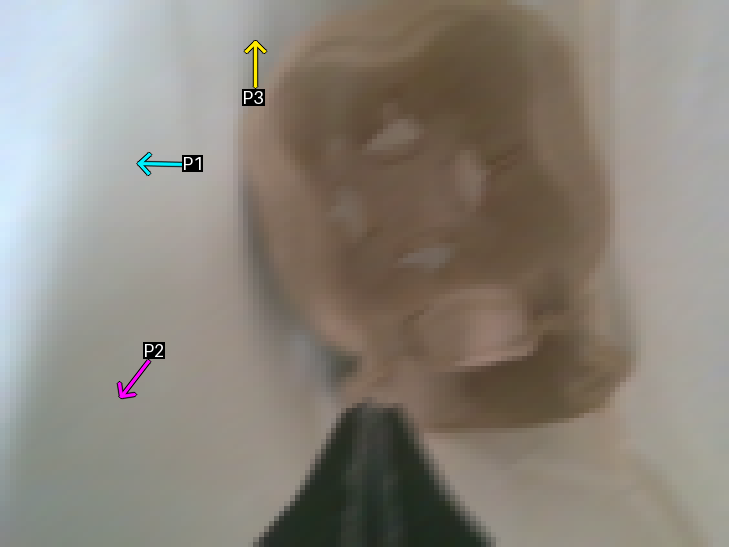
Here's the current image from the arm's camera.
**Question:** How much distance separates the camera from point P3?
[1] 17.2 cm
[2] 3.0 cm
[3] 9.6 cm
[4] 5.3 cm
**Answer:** 1

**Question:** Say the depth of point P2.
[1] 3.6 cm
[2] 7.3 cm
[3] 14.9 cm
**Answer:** 3

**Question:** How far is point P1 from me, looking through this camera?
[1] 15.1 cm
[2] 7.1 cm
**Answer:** 1

